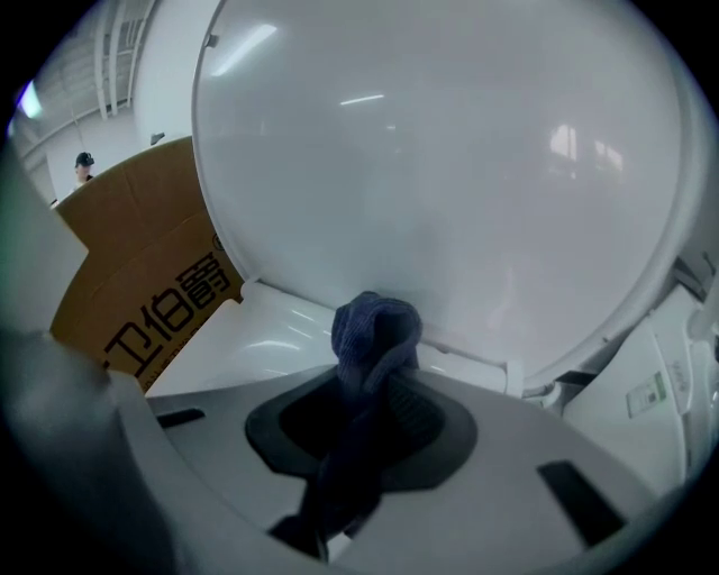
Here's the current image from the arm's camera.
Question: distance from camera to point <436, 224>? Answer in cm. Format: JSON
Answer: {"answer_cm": 8.7}

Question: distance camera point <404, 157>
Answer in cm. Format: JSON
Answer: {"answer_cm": 7.3}

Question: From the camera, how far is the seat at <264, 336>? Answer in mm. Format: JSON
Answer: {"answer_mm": 165}

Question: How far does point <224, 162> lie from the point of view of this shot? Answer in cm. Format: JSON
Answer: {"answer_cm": 11.0}

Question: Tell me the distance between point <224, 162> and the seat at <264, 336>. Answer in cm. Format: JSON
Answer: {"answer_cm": 18.0}

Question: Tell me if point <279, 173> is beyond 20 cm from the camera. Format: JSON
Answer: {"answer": false}

